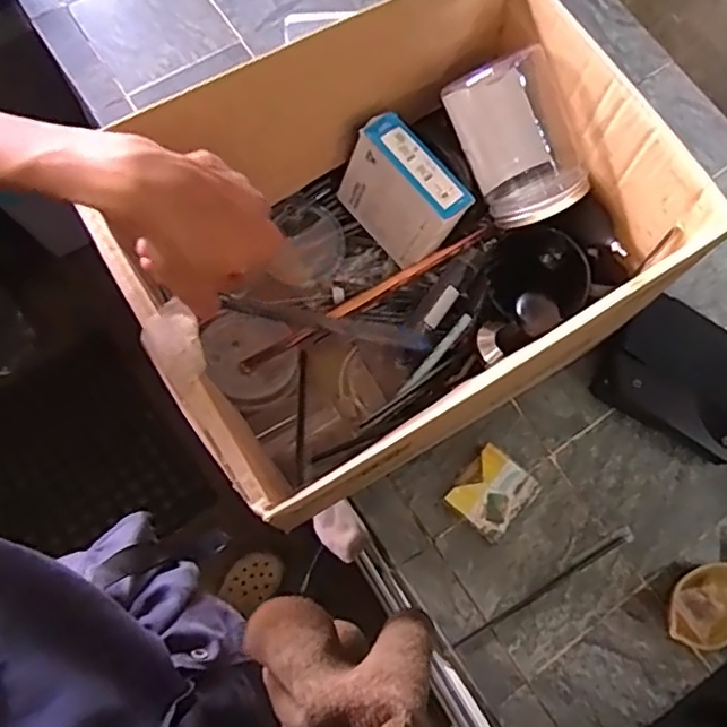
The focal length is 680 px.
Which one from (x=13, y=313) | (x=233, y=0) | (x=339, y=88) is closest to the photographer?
(x=339, y=88)

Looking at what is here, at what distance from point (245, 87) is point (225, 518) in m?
1.256

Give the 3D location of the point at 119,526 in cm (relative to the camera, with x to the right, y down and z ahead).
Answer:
(-21.4, 14.3, 61.0)

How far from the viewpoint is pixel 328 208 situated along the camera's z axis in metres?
0.714

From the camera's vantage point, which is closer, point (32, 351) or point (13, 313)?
point (13, 313)

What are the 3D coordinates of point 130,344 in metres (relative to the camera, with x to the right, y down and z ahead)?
(-0.600, -0.050, 1.783)

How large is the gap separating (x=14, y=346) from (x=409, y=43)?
1389 millimetres

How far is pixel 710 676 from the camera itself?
0.627 metres

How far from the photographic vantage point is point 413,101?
0.636 m

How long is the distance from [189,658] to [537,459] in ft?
1.211

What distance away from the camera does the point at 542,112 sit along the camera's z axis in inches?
23.99

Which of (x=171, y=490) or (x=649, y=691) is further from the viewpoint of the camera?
(x=171, y=490)

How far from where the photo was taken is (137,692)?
1.527ft

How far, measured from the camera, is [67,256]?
1.789 meters

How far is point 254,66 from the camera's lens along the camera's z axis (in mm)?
506

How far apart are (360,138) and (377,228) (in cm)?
9.9

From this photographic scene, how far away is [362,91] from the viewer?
58.5 cm

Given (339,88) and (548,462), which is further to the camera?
(548,462)

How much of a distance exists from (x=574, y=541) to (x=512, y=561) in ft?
0.215

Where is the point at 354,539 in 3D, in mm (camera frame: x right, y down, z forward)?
(-11, 215, 835)

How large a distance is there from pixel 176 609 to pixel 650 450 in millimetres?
478

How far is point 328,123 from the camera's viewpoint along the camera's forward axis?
59.4 cm

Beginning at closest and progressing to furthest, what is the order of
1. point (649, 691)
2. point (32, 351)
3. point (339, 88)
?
point (339, 88)
point (649, 691)
point (32, 351)
